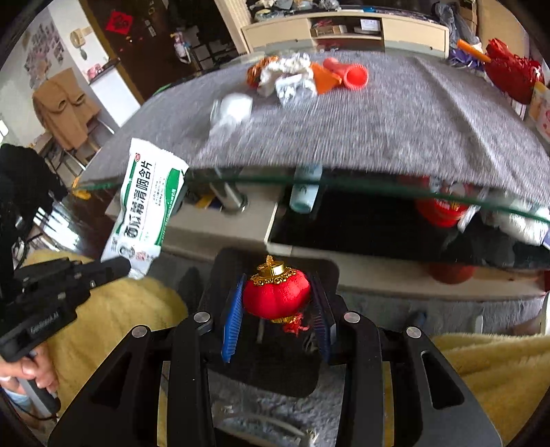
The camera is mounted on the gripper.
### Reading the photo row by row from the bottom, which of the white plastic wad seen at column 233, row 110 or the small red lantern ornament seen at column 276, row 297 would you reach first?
the small red lantern ornament

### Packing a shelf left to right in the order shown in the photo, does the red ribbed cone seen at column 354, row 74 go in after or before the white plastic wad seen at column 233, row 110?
after

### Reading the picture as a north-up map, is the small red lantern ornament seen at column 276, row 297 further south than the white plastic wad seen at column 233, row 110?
yes

